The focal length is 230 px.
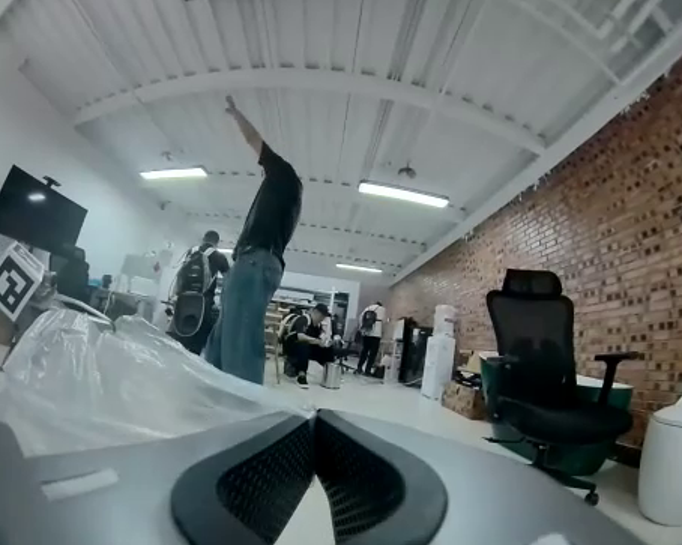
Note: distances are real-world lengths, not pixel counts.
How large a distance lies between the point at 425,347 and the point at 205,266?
329.1 centimetres

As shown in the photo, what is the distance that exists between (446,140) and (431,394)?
9.942ft

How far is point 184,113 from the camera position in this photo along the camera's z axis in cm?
210.5

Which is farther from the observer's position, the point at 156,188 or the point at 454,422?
the point at 156,188

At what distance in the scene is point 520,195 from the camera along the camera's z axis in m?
2.21

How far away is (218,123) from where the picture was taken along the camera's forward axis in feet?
7.66

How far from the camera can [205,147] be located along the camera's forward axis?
8.828 feet

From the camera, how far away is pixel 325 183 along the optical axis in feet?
10.93

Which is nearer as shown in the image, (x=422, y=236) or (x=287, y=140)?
(x=287, y=140)

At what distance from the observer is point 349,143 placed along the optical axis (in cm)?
261.9

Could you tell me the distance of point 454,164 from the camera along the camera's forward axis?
2.63 m

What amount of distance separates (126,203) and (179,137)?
1712 mm

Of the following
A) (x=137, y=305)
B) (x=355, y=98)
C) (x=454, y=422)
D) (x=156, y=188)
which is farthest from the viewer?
(x=156, y=188)

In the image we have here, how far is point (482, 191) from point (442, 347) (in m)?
2.21

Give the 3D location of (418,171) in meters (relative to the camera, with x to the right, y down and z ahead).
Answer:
(1.024, -1.341, 2.894)

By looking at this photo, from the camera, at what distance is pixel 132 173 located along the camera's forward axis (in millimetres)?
2973

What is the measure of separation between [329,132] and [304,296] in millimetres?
3973

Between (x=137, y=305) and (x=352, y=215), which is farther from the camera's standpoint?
(x=352, y=215)

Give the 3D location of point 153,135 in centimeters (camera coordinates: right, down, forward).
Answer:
(-246.2, -197.7, 232.7)

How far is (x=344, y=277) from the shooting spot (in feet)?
19.34

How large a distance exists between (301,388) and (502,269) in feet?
8.84

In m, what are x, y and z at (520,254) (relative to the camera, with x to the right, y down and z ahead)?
(1.907, -0.243, 2.124)

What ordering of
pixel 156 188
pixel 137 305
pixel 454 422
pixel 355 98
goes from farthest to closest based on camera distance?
1. pixel 156 188
2. pixel 137 305
3. pixel 355 98
4. pixel 454 422
